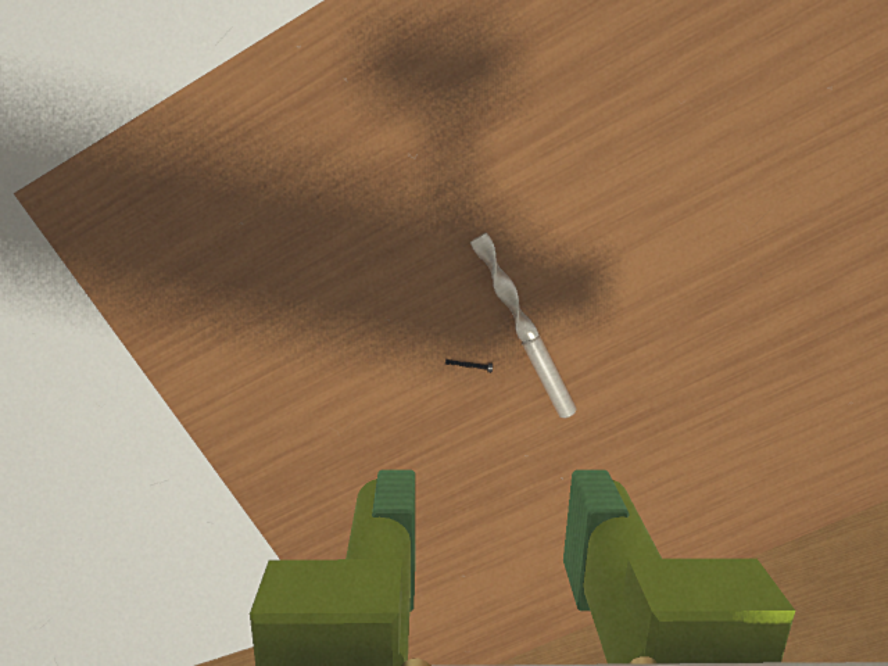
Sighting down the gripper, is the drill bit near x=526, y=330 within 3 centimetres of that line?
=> No.
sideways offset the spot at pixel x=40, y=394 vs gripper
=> 26.0 centimetres left, roughly.
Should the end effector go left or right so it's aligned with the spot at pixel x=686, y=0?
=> Right.
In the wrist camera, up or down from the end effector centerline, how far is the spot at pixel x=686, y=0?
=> Just 14.6 centimetres up.
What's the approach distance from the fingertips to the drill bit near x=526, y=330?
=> 21.6 centimetres from the fingertips.
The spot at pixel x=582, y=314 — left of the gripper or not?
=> No.
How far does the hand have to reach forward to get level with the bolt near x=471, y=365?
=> About 22.0 centimetres.
